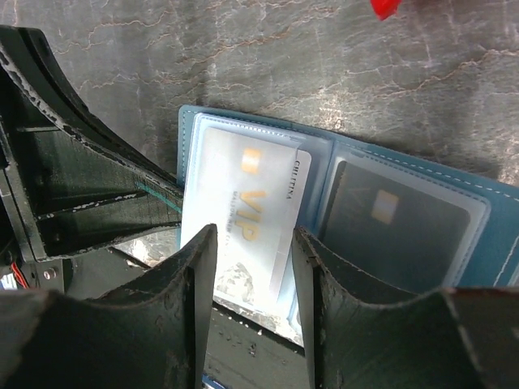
Q: how much distance between gripper fingers and the card holder @ 476,235
A: 87 mm.
